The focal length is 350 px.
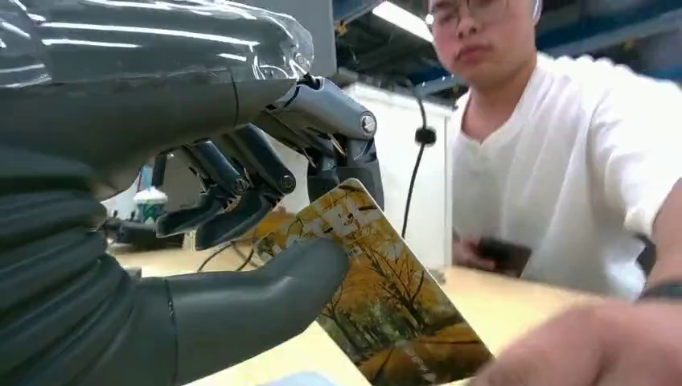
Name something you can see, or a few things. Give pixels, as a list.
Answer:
- card [378,298]

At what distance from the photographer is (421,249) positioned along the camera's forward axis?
0.504 meters
